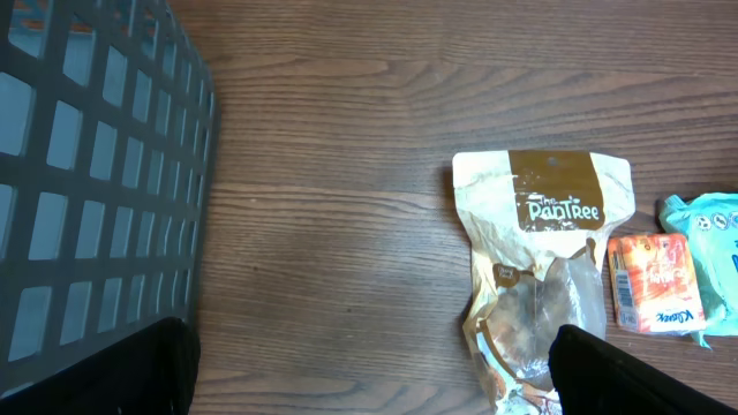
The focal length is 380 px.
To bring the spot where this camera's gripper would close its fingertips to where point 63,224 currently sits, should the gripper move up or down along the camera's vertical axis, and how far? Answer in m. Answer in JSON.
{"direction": "up", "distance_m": 0.027}

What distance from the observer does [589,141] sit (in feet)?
1.093

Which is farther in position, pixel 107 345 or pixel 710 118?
pixel 710 118

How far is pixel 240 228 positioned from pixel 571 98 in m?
0.321

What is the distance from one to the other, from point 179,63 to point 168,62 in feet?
0.047

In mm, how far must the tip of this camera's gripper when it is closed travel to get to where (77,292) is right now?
147

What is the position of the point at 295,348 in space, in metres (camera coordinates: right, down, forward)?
(-0.064, 0.119, 0.318)

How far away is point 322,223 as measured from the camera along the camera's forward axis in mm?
330

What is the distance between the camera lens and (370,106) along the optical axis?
0.342m

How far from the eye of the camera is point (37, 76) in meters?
0.134

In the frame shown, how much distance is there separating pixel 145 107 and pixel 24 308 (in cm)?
11.6

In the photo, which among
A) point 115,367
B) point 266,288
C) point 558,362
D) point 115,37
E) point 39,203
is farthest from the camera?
point 266,288

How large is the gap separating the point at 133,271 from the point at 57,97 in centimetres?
10.4

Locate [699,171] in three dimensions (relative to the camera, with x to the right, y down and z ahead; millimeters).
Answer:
(291, -33, 328)

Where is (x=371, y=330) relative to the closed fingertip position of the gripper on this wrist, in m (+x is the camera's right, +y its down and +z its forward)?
(0.002, 0.070, 0.223)

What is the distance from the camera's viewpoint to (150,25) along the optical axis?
20.5 centimetres

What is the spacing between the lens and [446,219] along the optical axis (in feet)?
1.075

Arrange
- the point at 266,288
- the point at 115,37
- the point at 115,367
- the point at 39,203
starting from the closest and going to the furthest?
the point at 115,367 → the point at 39,203 → the point at 115,37 → the point at 266,288

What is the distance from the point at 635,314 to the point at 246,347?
1.038 feet

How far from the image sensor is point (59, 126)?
145 millimetres

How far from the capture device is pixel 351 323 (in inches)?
12.58

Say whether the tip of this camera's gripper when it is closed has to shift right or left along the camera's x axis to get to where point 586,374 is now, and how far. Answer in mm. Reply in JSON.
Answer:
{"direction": "right", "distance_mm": 48}

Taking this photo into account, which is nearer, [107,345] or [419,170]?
[107,345]

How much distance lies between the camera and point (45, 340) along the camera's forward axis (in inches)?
5.83

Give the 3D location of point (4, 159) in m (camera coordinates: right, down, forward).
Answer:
(-0.122, -0.016, 0.124)

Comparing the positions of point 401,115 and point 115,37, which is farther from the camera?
point 401,115

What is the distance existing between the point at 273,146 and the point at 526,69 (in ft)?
0.794
